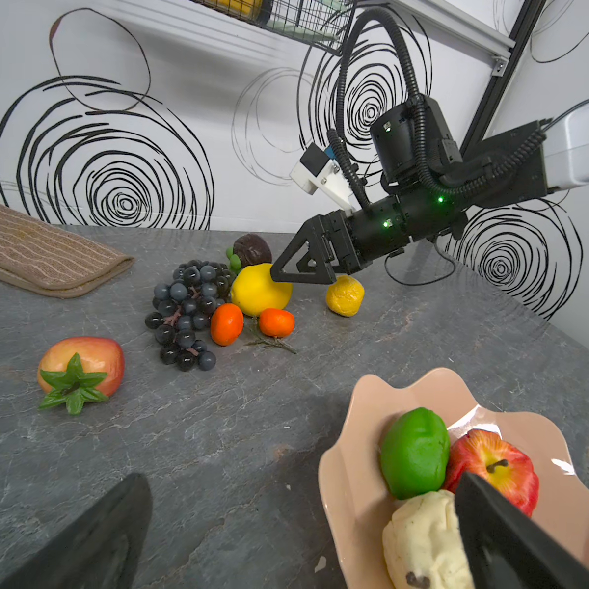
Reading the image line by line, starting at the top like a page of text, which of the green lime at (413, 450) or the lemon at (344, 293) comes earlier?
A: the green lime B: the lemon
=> B
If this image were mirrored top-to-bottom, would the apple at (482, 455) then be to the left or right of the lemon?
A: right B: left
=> A
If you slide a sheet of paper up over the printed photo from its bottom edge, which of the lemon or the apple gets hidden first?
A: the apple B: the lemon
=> A
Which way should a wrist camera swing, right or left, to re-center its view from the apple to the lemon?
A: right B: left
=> B
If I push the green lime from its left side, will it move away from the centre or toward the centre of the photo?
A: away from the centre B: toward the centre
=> A
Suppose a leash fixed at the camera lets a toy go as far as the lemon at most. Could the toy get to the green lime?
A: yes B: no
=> A
